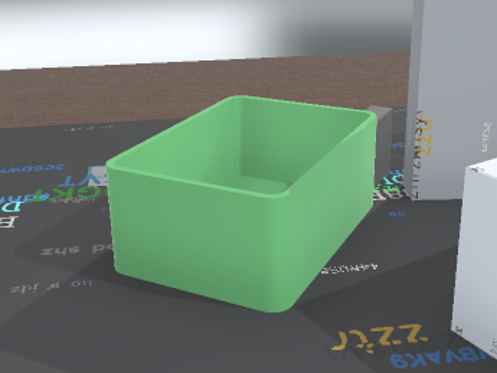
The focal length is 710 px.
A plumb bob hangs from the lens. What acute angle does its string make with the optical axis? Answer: 67°
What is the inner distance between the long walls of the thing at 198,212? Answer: 10.4 centimeters
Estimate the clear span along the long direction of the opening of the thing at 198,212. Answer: 15.0 centimeters
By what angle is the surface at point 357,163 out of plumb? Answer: 0°
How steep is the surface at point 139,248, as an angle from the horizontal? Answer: 90°
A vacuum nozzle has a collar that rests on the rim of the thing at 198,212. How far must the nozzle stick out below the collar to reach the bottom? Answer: 6.1 centimeters
